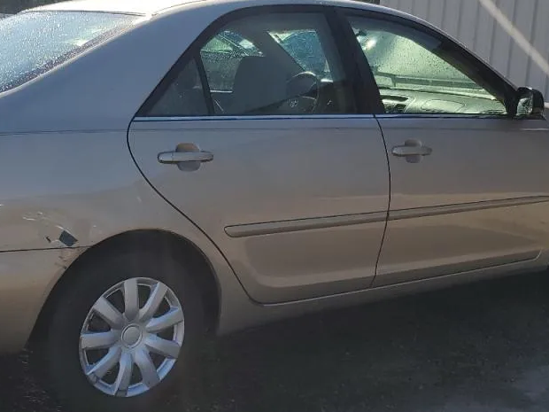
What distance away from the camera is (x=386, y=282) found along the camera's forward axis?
4.16 m

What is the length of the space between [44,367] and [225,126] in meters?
1.16

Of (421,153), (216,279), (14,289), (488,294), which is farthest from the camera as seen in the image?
(488,294)

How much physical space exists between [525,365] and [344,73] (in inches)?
65.1

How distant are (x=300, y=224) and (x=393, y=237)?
58cm

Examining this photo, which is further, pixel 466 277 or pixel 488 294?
pixel 488 294

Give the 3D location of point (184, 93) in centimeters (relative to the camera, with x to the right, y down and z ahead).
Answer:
(-35, -44, 342)

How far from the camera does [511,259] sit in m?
4.79

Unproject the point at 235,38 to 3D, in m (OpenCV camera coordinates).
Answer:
(-0.17, -0.70, 3.70)

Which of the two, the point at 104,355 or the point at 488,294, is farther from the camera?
the point at 488,294

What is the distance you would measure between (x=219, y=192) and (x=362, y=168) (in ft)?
2.55

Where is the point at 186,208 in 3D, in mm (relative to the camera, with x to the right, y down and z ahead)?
(-331, 10, 3303)

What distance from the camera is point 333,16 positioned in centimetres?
405

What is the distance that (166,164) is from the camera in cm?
326

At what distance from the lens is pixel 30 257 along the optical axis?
294 cm

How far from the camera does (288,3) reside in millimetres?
3893

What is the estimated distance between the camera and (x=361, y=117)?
398 cm

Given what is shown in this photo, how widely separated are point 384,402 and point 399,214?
2.76ft

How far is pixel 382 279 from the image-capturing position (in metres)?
4.14

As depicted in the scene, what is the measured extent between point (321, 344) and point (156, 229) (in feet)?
4.97

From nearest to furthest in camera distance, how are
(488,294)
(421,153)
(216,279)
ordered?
(216,279), (421,153), (488,294)

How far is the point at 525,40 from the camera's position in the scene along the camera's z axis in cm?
1279
